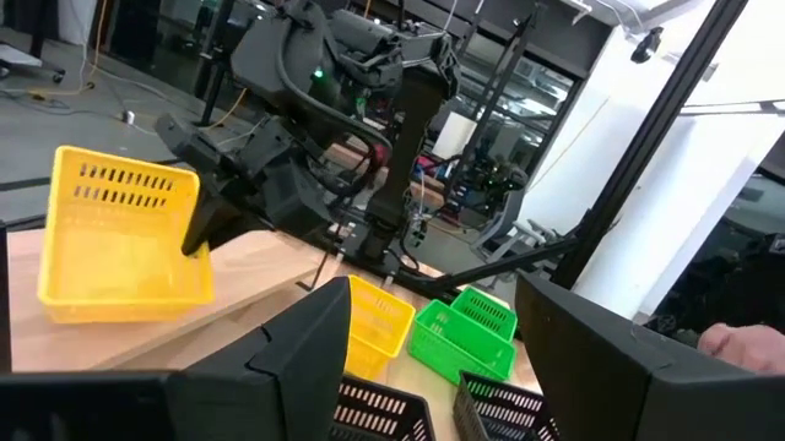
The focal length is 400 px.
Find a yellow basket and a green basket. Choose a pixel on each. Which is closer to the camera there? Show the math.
Yellow basket: pixel (118, 276), depth ≈ 33.6 cm
Green basket: pixel (450, 353), depth ≈ 55.9 cm
Compare the depths: 33.6 < 55.9
Answer: yellow basket
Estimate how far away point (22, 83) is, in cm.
306.8
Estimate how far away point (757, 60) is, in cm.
296.3
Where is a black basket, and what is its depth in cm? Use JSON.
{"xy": [499, 410], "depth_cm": 52.2}
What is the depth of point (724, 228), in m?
3.66
